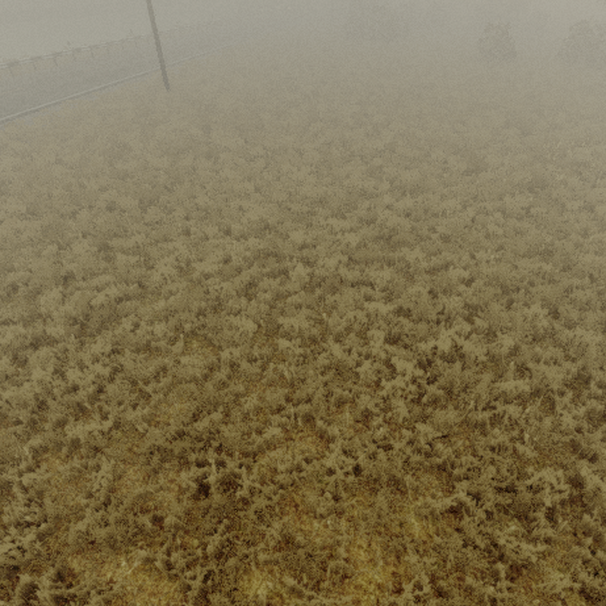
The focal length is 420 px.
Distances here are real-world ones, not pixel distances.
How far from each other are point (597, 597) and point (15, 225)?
15.0 metres

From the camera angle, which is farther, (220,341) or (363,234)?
(363,234)

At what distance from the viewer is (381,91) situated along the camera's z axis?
25399 millimetres

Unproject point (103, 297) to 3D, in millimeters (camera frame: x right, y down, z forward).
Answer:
(-4259, -84, 9513)

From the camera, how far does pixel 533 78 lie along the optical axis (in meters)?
27.1

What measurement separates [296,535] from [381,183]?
1174 cm

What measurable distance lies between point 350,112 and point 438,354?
17175mm

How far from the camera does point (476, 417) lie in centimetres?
674

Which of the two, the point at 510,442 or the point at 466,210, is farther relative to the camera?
the point at 466,210

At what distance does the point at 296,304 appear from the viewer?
31.6 ft

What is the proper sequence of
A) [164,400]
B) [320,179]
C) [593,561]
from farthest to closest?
[320,179] > [164,400] > [593,561]

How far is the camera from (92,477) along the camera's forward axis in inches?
250

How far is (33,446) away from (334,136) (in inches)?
627

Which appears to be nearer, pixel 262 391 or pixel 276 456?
pixel 276 456

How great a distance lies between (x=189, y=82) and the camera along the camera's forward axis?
28493 mm

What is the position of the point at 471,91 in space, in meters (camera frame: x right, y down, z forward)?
(9.79, -12.16, 24.13)

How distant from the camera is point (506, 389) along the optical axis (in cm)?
710

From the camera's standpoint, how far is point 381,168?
16.1m

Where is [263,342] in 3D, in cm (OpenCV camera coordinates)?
(-80, 85, 897)

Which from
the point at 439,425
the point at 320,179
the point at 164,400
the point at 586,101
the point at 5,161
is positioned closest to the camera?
the point at 439,425
